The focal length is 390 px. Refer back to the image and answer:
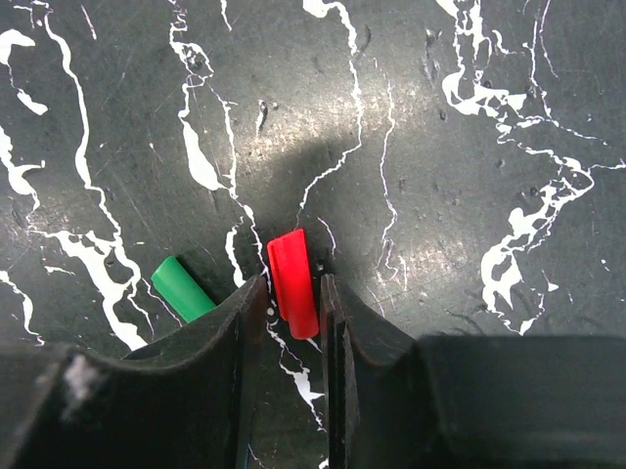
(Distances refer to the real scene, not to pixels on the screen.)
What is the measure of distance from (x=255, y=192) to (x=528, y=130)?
105 millimetres

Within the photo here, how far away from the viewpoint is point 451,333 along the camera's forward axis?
157 millimetres

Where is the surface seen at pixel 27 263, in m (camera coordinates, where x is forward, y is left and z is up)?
(0.150, 0.113, -0.010)

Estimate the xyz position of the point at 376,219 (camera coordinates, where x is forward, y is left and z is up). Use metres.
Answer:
(0.149, -0.024, 0.007)

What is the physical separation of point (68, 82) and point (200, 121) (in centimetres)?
4.9

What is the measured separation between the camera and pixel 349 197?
0.147 meters

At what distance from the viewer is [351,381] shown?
2.80 inches

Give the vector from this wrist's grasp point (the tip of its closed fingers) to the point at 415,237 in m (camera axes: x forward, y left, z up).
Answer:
(0.001, -0.048, 0.017)

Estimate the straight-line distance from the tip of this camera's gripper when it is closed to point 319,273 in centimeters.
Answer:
1.1

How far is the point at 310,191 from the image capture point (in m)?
0.146

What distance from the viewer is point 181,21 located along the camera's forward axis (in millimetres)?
135

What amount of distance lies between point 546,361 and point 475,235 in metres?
0.124

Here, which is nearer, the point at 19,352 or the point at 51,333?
the point at 19,352

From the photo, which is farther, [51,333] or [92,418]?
[51,333]

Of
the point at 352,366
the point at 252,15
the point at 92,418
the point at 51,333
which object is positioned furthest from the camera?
the point at 51,333

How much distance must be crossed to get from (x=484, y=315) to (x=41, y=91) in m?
0.190

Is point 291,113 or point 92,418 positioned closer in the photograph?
point 92,418

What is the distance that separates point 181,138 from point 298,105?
45 millimetres

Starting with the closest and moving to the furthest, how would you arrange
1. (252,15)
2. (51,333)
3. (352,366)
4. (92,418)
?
(92,418), (352,366), (252,15), (51,333)

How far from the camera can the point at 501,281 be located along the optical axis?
0.154 metres

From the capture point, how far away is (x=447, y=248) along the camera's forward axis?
0.495 feet

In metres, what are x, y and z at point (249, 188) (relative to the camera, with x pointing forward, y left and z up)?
(0.146, 0.024, 0.019)

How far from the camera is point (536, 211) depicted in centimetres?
14.9

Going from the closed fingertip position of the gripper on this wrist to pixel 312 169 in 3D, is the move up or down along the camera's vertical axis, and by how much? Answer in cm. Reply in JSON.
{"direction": "up", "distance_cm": 4.3}

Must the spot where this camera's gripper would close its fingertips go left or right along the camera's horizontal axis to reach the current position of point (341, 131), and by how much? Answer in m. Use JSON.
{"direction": "right", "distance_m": 0.019}

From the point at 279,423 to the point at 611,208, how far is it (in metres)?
0.160

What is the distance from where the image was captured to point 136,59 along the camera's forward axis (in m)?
0.137
